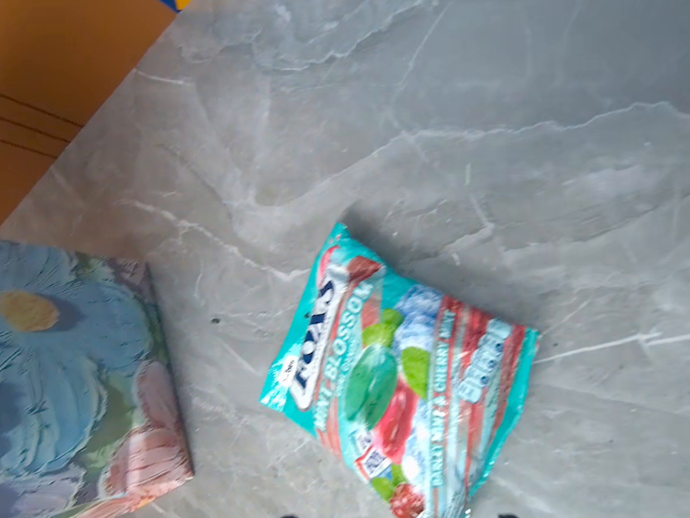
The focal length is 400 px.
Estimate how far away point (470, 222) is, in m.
0.24
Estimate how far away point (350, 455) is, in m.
0.25
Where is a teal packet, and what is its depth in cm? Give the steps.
Location: (400, 373)
Endpoints: (351, 470), (447, 295)
Size in pixels = sqrt((447 - 351)**2 + (470 - 295)**2) = 200 px
Actual size ~ 11.5 cm
Depth = focal length * actual size / size in pixels = 400 * 11.5 / 200 = 23.0 cm
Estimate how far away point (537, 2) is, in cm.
22.5
